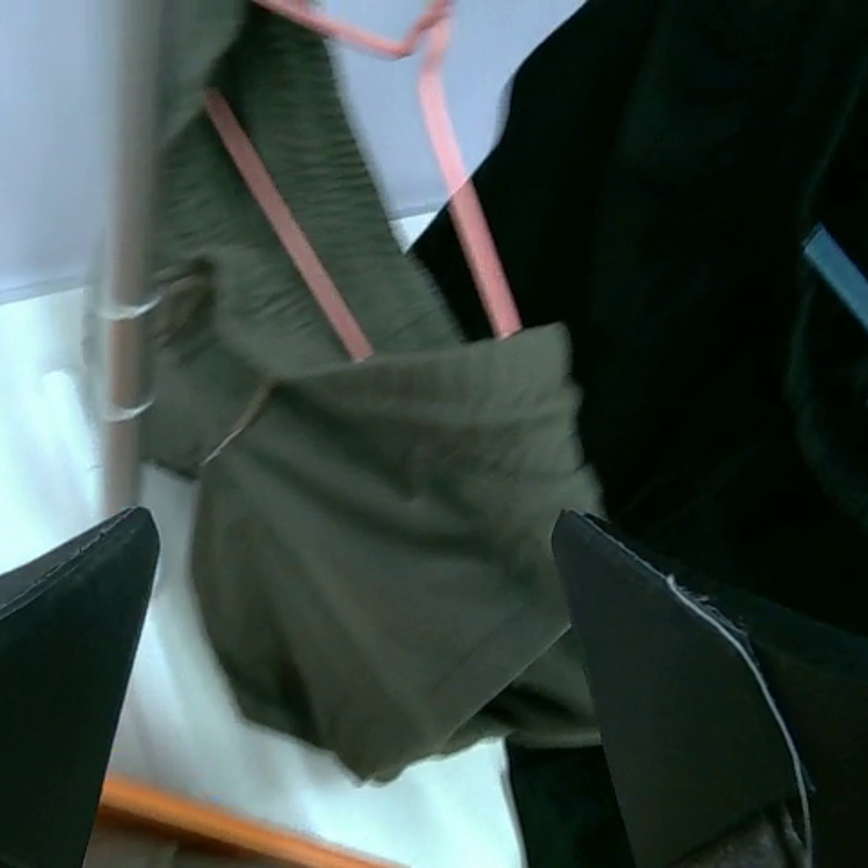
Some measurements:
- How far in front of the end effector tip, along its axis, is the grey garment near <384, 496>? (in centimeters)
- 7.6 cm.
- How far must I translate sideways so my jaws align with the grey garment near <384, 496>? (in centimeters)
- Right 0.8 cm.
